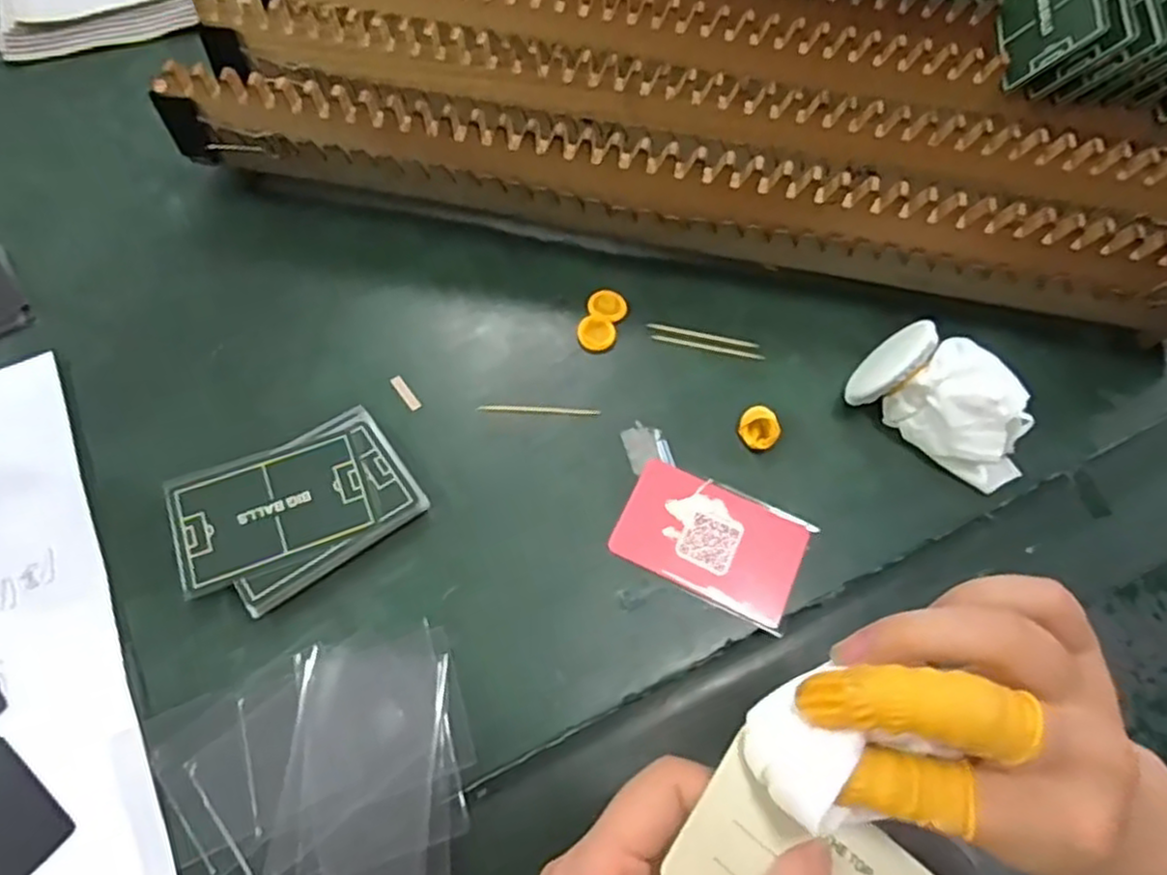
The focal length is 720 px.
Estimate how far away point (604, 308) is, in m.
0.399
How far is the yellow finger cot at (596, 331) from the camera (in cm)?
39.1
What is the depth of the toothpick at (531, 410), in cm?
37.0
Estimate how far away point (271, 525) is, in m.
0.328
